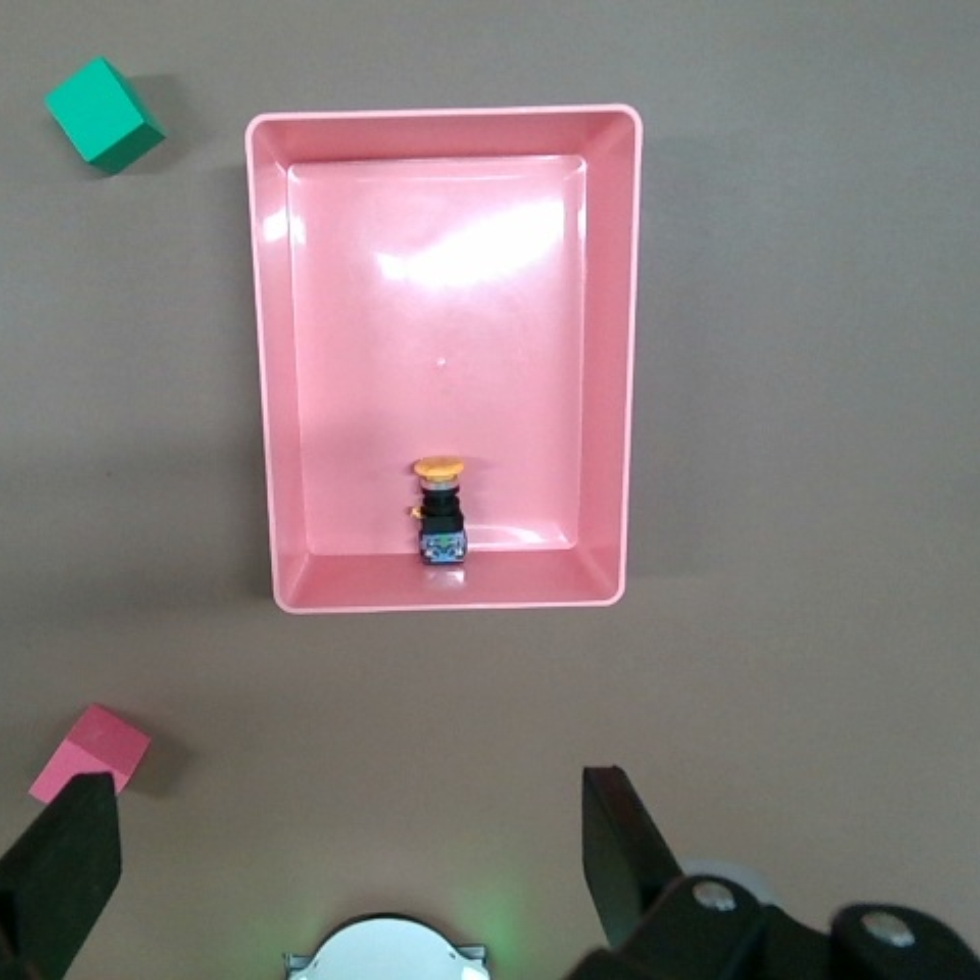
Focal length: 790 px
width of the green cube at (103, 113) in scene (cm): 5.5
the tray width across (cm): 24.8
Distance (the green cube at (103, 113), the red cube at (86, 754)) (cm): 47.6
